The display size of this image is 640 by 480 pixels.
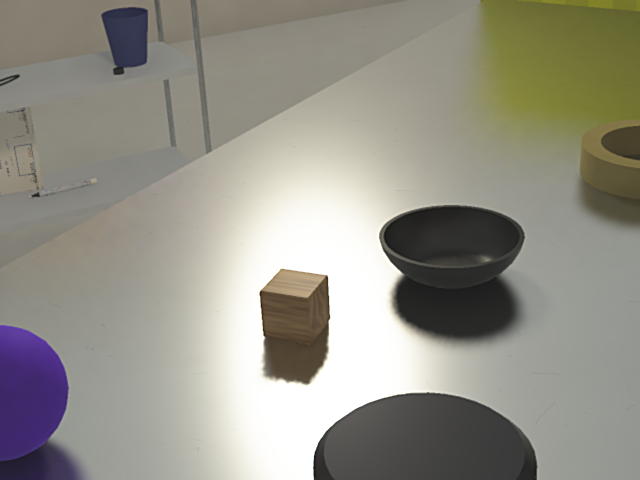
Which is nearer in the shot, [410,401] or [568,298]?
[410,401]

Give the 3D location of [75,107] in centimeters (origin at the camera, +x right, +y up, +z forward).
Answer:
(-76.1, 41.2, 342.5)

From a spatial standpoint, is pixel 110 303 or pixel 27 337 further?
pixel 110 303

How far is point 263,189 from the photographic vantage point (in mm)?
846

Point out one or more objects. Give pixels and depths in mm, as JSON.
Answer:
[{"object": "block", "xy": [295, 305], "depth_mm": 628}]

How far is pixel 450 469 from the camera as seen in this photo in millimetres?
353

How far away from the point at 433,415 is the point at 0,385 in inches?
9.17

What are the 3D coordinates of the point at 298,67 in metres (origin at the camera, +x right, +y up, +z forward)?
(-0.072, 0.578, 3.686)

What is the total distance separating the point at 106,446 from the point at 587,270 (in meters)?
0.325

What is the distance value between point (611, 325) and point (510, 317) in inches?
2.29

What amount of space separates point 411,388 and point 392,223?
0.156m

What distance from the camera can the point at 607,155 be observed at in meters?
0.810

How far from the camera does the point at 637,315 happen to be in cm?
64.8

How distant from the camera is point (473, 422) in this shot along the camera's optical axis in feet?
1.230

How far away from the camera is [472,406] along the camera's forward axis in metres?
0.383

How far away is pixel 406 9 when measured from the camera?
430.5 centimetres

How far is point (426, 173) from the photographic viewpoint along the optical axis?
2.817 feet

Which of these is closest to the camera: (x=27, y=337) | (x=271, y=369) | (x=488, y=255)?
(x=27, y=337)
